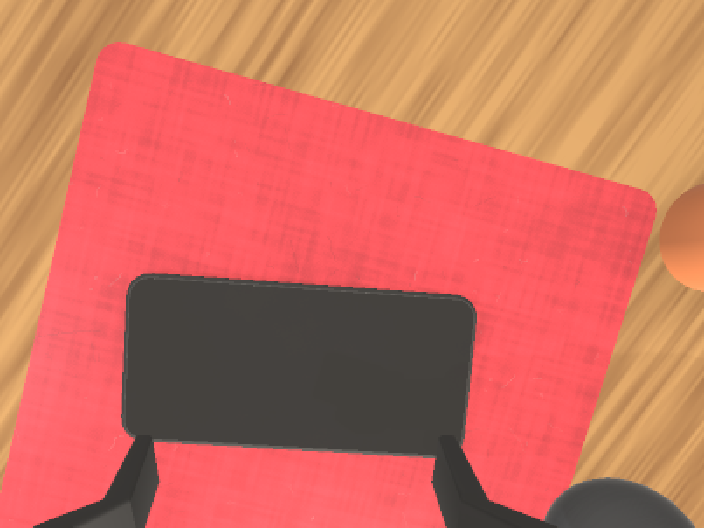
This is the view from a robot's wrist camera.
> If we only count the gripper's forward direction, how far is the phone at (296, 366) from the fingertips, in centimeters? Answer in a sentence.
In the pointing direction, the distance still to close between the jaws and the phone at (296, 366) is 7.1 cm.
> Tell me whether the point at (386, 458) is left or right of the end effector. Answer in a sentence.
Compared with the jaws, the point at (386, 458) is off to the right.
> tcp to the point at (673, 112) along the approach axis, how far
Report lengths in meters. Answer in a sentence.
The forward offset of the point at (673, 112) from the gripper's fingertips along the tool axis is 0.125 m.
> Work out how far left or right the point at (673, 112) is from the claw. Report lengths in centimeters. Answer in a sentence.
The arm's lateral step to align the jaws with the point at (673, 112) is 16.1 cm right.
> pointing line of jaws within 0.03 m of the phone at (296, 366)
Yes
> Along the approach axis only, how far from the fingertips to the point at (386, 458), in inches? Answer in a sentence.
Projected onto the approach axis, the distance from the fingertips to the point at (386, 458) comes to 2.5 in.
